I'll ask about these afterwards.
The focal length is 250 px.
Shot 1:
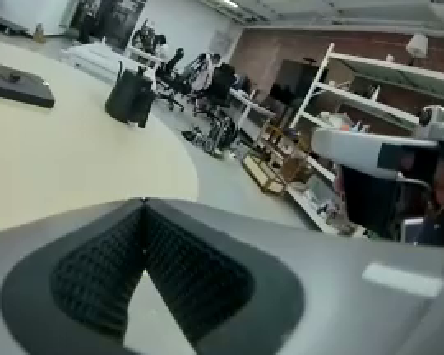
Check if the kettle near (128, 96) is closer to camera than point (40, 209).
No.
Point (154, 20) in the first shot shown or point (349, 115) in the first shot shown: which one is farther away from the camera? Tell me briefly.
Point (154, 20) in the first shot shown.
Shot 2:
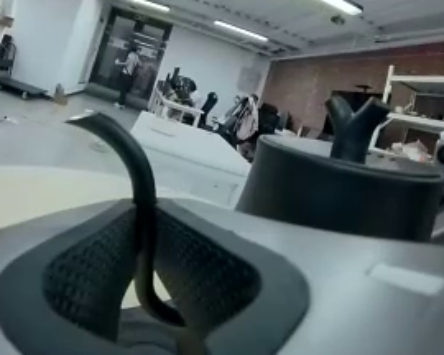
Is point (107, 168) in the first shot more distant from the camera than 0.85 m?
No.
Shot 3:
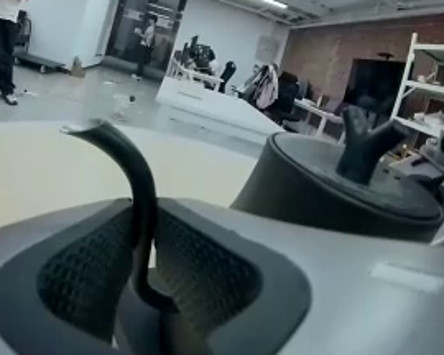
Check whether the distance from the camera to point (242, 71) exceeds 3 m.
Yes.
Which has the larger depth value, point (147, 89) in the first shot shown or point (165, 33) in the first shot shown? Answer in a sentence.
I'd go with point (165, 33) in the first shot shown.
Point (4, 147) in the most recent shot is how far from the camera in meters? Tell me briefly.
Somewhere near 0.28 m.
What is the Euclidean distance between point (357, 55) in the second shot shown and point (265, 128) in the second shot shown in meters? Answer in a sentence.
It's about 2.19 m.
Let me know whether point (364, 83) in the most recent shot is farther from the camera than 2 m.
Yes.
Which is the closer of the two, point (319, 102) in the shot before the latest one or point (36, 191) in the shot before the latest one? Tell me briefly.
Closer: point (36, 191) in the shot before the latest one
